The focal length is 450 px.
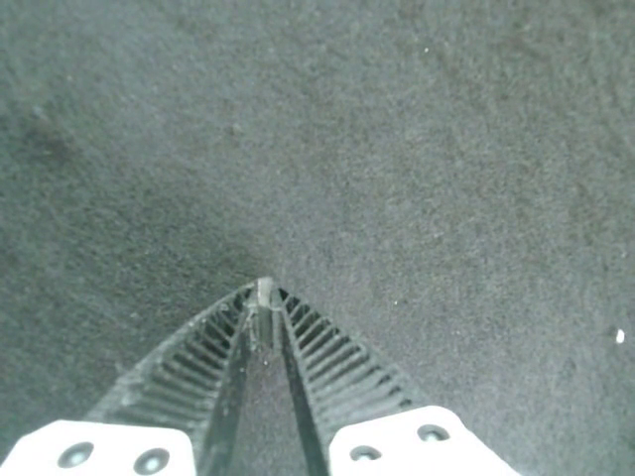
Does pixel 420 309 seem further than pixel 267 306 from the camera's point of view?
Yes

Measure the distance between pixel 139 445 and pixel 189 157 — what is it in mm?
94

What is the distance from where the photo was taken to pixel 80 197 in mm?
141

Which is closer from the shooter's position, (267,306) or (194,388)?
(194,388)

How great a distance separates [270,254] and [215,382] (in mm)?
66

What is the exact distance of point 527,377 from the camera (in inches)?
7.19

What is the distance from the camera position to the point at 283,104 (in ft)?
0.498

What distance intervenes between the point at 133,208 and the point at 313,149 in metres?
0.062

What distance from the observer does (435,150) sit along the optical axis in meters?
0.165

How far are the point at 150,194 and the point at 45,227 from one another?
3.3cm

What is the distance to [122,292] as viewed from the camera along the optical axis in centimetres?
14.4

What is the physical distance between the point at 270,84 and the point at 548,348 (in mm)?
149

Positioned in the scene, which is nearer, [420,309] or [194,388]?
[194,388]

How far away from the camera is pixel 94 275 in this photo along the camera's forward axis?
0.143m

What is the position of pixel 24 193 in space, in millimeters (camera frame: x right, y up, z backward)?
(-87, 11, -139)

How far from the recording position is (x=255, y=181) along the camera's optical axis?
0.494 ft

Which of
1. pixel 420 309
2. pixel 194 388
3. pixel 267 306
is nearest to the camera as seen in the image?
pixel 194 388

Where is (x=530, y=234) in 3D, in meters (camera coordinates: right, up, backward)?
(0.086, -0.001, -0.176)

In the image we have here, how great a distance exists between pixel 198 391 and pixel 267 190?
78 millimetres

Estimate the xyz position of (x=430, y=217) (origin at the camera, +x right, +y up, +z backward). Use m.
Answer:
(0.045, 0.005, -0.168)

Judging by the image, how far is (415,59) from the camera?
0.528 ft

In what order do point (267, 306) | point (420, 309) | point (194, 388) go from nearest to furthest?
point (194, 388) < point (267, 306) < point (420, 309)

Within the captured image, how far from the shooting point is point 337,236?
0.160 meters
